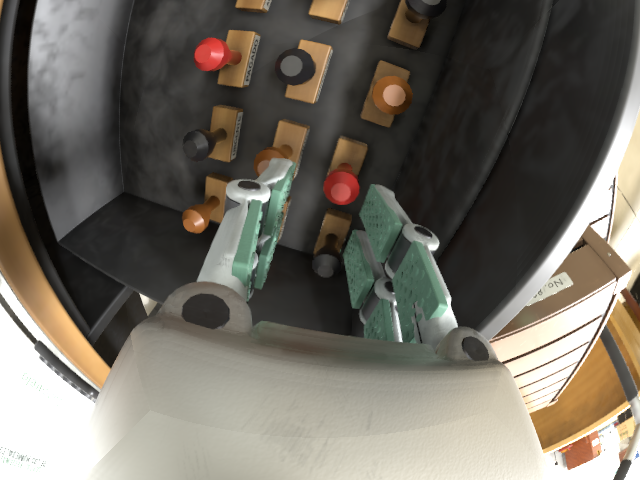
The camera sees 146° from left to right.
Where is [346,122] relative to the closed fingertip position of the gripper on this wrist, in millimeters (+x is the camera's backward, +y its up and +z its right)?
(-107, 113, 26)

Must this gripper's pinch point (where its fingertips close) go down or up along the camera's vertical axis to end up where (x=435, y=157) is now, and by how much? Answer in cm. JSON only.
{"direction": "up", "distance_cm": 5.6}

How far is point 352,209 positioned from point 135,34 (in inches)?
14.75

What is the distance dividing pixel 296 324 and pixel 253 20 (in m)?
0.318

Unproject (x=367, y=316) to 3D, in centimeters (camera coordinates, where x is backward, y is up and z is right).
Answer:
(-11.2, -3.6, 2.2)

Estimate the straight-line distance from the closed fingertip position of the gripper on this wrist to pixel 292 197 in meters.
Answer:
0.173

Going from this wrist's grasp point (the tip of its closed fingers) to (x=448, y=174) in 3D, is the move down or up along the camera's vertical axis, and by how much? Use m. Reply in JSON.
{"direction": "up", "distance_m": 0.035}

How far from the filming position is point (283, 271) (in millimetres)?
297

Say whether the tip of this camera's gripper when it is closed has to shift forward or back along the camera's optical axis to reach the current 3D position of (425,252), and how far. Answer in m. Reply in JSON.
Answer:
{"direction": "back", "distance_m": 0.048}

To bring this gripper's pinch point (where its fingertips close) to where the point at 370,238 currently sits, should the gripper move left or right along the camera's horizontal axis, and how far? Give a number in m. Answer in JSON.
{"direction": "right", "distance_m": 0.023}

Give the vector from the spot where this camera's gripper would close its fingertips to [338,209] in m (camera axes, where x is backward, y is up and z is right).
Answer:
(-0.165, 0.029, 0.021)

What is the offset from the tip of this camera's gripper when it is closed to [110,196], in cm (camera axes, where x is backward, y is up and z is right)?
(-16.4, 6.1, -32.7)

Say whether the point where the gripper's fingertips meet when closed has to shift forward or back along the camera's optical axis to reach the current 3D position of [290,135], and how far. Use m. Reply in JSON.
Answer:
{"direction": "forward", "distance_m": 0.103}

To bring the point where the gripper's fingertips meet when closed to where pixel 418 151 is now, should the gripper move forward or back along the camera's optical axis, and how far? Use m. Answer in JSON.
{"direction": "forward", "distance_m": 0.084}

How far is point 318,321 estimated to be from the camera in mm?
253

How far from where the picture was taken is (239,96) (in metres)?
0.232

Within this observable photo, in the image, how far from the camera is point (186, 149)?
192mm

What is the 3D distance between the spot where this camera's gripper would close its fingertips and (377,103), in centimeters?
10.5

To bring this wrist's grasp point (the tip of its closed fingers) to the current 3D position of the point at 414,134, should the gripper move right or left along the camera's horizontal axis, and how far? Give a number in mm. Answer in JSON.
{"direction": "right", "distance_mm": 96}

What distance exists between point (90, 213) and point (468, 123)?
17.61 inches
